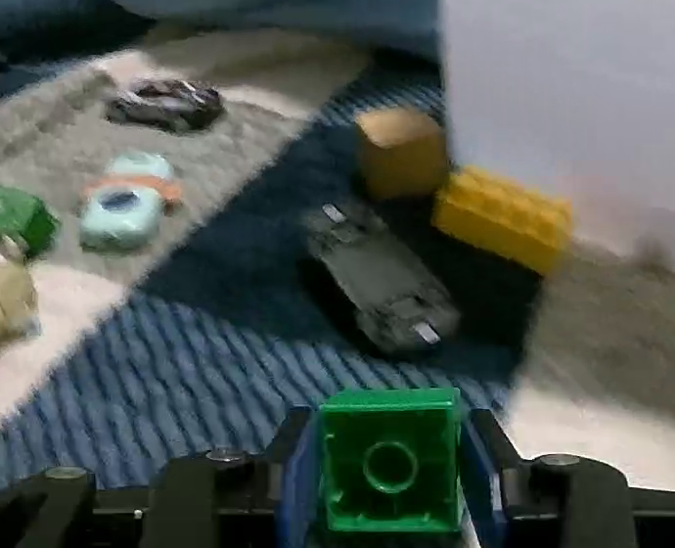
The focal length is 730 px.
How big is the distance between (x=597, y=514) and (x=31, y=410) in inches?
6.70

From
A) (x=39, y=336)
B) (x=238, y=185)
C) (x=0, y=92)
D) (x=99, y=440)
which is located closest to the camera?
(x=99, y=440)

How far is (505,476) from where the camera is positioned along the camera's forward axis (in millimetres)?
101

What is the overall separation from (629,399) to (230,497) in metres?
0.155

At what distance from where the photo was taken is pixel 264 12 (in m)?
0.386

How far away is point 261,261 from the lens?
263 millimetres

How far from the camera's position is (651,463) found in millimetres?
190

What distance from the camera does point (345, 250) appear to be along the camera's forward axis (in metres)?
0.245

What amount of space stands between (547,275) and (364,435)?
0.480 ft

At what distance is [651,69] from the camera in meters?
0.209

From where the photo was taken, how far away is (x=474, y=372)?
22.1 centimetres

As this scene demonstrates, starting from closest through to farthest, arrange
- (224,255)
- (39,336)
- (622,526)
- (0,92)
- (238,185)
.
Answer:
(622,526)
(39,336)
(224,255)
(238,185)
(0,92)

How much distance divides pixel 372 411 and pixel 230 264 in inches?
5.39

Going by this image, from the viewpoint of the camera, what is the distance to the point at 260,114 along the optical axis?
0.356m

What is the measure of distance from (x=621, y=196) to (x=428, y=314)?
8.8 cm

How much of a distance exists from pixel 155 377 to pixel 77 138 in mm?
172

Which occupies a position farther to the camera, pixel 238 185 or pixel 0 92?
pixel 0 92

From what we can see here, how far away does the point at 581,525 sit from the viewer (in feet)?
0.254

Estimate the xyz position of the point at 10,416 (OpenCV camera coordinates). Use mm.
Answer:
(-97, 42, 198)

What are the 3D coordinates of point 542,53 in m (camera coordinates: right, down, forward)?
(0.068, -0.074, 0.232)

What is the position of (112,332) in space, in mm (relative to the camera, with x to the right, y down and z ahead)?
(-73, 19, 230)

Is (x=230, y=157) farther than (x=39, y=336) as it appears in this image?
Yes

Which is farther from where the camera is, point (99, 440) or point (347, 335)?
point (347, 335)
